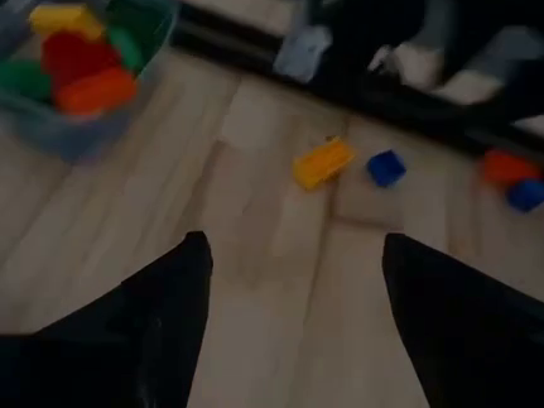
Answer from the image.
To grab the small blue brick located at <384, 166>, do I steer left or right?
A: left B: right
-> B
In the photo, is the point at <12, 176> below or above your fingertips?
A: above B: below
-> A
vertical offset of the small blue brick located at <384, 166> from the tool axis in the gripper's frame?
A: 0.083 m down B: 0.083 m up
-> A
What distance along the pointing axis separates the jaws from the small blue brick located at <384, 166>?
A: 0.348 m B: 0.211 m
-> A
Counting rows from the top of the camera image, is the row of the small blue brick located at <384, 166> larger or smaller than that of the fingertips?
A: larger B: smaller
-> B
